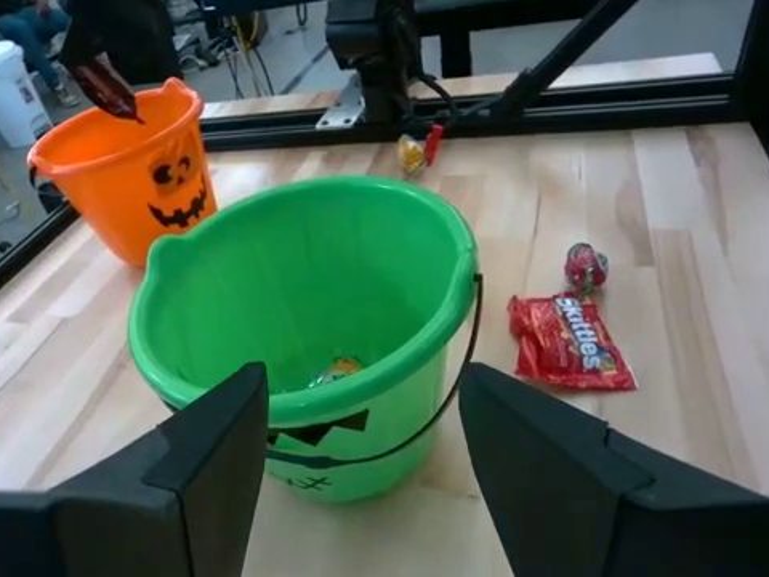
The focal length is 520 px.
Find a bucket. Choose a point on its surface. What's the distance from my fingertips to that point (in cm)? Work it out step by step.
Where the fingertips would meet: at (366, 384), depth: about 11.0 cm
Bucket: at (127, 167), depth: about 43.0 cm
Forward = object depth - fingertip depth = 43.0 - 11.0 = 32.0 cm
Right of the fingertips: about -16.9 cm
Down from the fingertips: about -12.4 cm
Distance = sqrt(forward^2 + right^2 + down^2) = sqrt(32.0^2 + (-16.9)^2 + (-12.4)^2) = 38.3 cm
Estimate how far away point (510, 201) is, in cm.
47.4
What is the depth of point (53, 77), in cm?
420.8
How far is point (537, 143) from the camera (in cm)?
53.7
